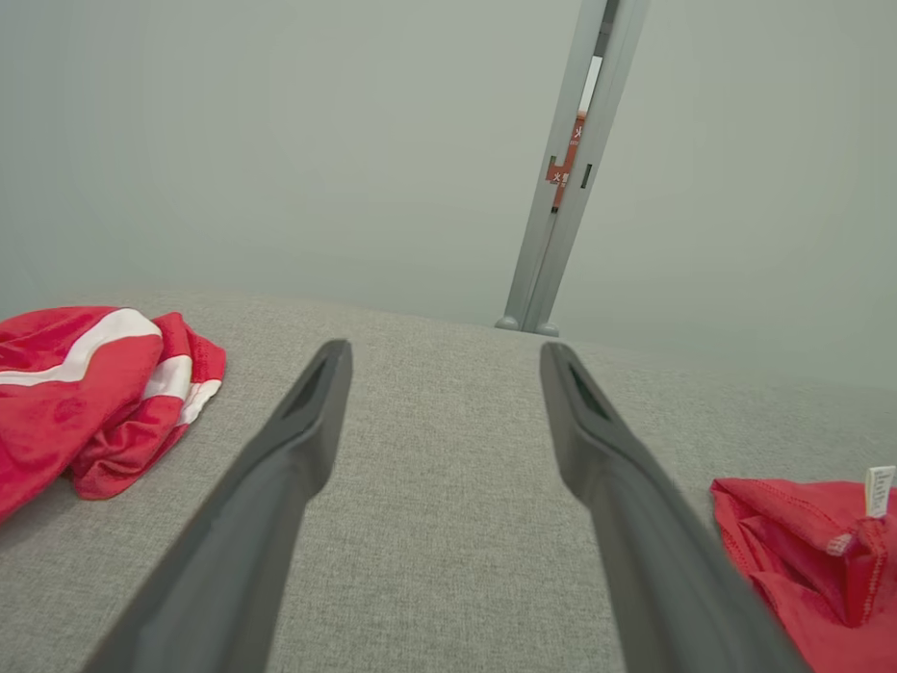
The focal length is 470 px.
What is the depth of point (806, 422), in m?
0.385
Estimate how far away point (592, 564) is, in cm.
23.1
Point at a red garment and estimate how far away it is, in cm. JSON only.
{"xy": [68, 393], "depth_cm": 23.7}
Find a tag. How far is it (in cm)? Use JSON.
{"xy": [877, 484], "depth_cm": 22.1}
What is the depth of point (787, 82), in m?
0.615
